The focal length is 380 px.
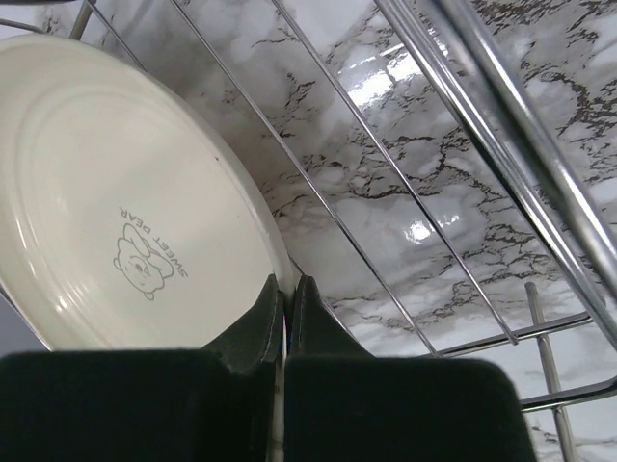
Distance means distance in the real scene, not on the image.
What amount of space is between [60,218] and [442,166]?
19.7cm

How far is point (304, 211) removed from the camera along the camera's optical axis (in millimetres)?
188

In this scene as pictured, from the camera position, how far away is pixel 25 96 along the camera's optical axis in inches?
6.45

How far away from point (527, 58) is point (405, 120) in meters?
0.046

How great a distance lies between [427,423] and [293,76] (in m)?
0.154

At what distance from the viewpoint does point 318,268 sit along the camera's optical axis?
200mm

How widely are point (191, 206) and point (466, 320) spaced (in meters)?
0.139

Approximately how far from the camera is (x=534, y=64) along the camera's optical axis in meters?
0.128

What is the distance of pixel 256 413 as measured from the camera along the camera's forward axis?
0.181 feet

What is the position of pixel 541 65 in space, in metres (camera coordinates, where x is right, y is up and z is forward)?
(0.079, 0.058, 0.127)

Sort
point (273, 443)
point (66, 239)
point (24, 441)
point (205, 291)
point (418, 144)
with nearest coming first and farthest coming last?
1. point (24, 441)
2. point (273, 443)
3. point (418, 144)
4. point (205, 291)
5. point (66, 239)

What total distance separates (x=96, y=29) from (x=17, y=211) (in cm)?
10.5

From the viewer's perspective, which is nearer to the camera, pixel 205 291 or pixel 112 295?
pixel 205 291

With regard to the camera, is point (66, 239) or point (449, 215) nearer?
point (449, 215)

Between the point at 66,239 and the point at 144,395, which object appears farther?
the point at 66,239

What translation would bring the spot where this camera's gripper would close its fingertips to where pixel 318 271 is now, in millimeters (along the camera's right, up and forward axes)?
(10, -1, 52)

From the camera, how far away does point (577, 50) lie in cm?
12.2

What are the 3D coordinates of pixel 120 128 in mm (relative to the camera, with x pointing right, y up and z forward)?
(-83, 47, 163)

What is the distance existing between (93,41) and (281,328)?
18.3 cm

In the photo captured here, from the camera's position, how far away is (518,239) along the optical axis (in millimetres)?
156

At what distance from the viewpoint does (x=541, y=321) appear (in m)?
0.169

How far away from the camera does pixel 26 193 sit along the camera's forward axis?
0.651 ft

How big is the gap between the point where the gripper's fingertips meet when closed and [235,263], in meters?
0.030

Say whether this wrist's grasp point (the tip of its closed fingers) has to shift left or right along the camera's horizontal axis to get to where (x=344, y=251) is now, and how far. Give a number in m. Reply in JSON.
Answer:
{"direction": "right", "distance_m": 0.023}

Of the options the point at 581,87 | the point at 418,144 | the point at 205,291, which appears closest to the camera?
the point at 581,87

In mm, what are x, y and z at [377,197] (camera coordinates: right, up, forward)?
(30, 17, 170)

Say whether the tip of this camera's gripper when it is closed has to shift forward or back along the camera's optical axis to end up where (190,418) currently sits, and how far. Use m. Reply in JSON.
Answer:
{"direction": "back", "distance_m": 0.114}
